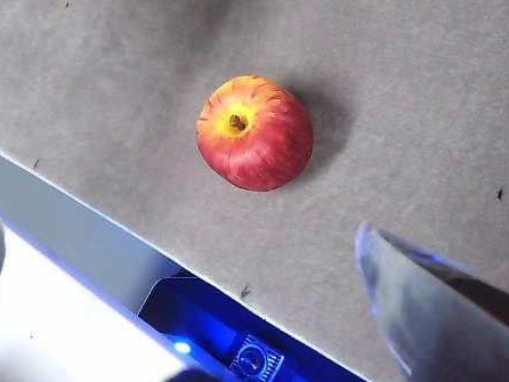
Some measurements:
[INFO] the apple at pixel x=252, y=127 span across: 7.2 cm
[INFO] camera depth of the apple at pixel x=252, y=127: 30.2 cm
